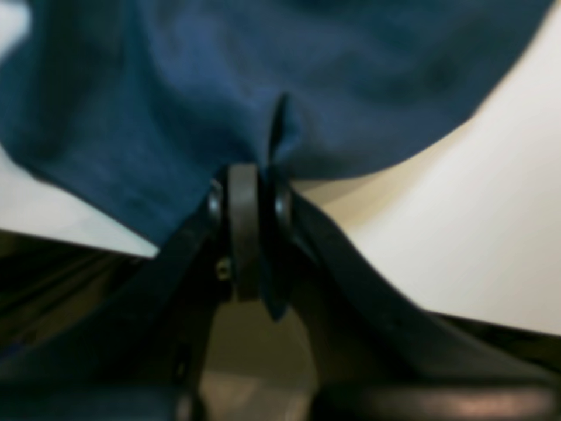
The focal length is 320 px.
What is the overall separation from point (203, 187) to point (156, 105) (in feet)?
0.126

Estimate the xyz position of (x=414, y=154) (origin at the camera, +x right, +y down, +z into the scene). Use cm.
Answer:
(6.4, -2.7, 15.8)

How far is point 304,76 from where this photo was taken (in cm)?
14.4

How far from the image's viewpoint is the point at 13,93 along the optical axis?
12.0 centimetres

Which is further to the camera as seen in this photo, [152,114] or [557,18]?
[557,18]

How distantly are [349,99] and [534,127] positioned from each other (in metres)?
0.107

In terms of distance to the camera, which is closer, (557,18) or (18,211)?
(18,211)

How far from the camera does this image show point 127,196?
13.1 cm

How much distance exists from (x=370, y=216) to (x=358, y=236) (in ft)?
0.039

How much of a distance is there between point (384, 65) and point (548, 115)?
0.100m

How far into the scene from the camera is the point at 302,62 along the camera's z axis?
0.144 meters

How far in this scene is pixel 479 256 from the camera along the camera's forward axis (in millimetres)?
179

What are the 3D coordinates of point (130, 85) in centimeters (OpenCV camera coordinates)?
(-6.3, -5.3, 13.0)

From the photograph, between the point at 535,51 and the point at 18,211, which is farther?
the point at 535,51

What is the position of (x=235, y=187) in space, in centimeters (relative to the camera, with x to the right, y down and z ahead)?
(-1.4, -0.7, 9.4)

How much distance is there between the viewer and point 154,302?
5.9 centimetres

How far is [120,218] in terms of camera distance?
0.131m

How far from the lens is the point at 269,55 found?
0.140 meters

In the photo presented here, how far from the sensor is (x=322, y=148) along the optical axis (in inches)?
5.47

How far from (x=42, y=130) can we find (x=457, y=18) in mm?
192
